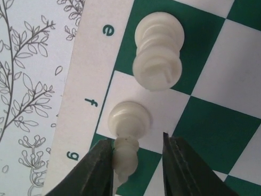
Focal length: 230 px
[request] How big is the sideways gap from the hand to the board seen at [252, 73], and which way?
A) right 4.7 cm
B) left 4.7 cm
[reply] A
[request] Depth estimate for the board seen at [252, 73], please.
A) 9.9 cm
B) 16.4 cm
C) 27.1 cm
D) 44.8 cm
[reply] A
